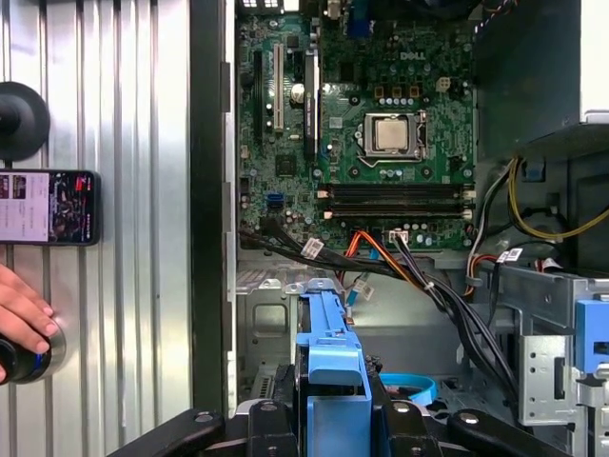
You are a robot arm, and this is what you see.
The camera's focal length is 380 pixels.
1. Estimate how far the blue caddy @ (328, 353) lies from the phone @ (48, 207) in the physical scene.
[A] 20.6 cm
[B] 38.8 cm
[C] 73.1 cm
B
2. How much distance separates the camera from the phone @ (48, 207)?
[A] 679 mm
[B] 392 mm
B
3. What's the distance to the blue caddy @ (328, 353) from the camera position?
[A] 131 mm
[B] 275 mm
A
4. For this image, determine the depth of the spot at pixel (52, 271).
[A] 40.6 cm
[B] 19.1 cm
A
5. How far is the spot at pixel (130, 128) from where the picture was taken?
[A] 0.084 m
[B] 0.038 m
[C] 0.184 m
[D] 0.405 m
D
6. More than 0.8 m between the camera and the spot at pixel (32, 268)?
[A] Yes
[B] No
B
